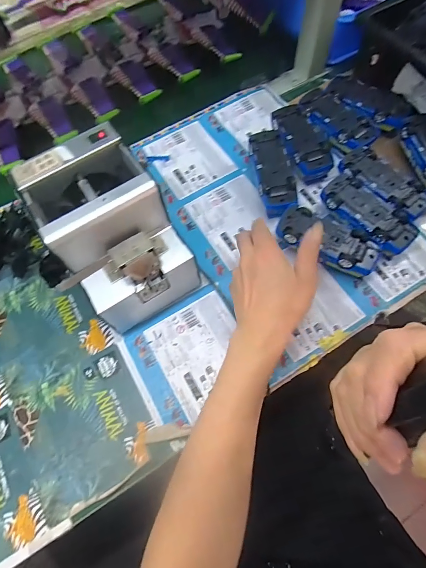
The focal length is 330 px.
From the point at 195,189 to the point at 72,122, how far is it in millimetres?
259

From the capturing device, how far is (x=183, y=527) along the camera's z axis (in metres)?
0.270

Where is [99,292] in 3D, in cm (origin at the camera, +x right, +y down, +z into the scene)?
(-12.5, 0.9, 35.7)

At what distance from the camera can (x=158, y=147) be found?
1.817ft

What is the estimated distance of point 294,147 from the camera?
0.481 m

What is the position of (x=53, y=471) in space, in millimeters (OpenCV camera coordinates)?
(-177, 207, 360)

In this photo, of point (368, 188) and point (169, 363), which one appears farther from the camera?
point (368, 188)

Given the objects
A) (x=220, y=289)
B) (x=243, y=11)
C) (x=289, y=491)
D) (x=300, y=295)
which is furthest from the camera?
(x=243, y=11)

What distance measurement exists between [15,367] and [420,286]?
0.530 metres

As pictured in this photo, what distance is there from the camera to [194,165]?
533mm

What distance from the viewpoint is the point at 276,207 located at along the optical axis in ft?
1.464

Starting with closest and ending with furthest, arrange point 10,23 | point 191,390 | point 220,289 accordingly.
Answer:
point 191,390 → point 220,289 → point 10,23

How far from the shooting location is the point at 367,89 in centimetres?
53.2

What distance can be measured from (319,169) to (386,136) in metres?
0.162

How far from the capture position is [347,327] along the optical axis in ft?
1.318

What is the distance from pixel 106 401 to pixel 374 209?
0.416 m

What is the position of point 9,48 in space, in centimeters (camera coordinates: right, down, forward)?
(-44.7, -51.8, 71.5)

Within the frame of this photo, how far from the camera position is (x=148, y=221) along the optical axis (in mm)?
376

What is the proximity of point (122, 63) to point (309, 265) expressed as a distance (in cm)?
57.0

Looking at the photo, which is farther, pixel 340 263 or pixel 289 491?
pixel 289 491

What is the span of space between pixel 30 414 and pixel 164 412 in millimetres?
162

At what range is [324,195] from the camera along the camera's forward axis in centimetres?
44.5

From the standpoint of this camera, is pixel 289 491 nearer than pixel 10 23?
Yes
